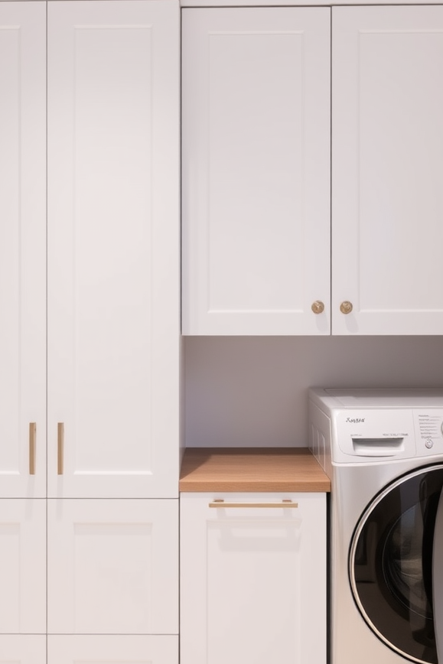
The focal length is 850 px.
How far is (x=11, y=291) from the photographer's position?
240 centimetres

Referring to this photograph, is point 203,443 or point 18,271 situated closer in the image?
point 18,271

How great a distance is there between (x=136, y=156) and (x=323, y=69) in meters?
0.62

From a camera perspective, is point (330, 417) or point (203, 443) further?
point (203, 443)

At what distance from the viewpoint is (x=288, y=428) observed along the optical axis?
2.96m

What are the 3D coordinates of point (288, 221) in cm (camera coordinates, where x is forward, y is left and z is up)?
(254, -20, 33)

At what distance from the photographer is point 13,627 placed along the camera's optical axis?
7.85 feet

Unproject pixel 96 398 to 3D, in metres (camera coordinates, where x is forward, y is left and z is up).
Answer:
(2.41, 0.36, -0.19)

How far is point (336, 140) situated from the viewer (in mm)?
2537

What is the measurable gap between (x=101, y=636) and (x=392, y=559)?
851 mm

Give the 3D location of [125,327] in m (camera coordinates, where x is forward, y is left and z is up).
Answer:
(2.41, 0.28, 0.01)

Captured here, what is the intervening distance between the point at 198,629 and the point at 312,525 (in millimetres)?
442

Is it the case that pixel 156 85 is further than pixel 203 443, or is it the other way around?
pixel 203 443

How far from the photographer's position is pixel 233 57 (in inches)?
99.2

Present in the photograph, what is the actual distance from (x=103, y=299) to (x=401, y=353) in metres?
1.13

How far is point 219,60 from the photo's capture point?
2.52 m

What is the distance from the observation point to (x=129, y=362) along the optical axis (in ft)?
7.91

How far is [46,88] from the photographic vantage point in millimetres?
2388

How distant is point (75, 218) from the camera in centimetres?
240

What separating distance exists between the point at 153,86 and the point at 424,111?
80 centimetres

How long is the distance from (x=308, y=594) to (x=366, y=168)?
1.25 meters
